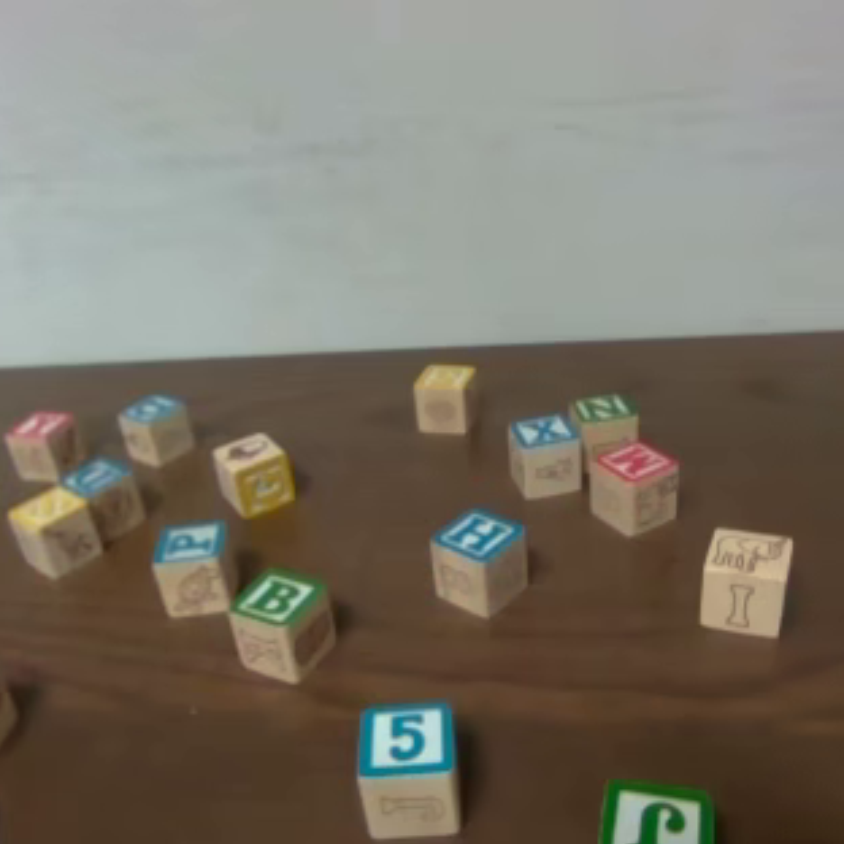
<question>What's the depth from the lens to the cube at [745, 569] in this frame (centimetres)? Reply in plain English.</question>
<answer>The camera sees the cube at [745, 569] at a depth of 33.0 centimetres.</answer>
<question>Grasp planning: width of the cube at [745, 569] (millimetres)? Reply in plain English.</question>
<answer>The cube at [745, 569] has a width of 29 millimetres.</answer>
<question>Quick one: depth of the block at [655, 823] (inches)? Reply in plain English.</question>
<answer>The camera sees the block at [655, 823] at a depth of 9.5 inches.</answer>
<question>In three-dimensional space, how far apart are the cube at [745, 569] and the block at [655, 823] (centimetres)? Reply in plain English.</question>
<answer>From the cube at [745, 569] to the block at [655, 823] it is 12.2 centimetres.</answer>
